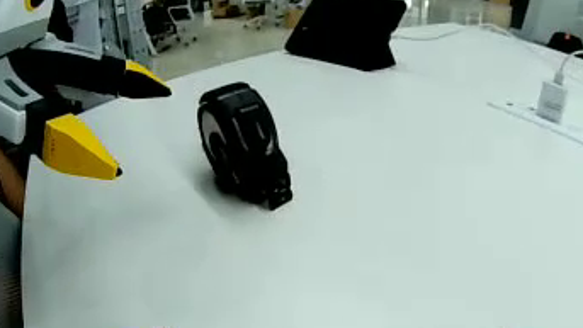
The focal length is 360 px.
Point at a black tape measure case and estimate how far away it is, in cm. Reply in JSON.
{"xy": [237, 126], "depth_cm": 27.1}
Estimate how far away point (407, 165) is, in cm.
34.3
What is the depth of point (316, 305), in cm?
20.8
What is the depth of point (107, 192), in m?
0.308
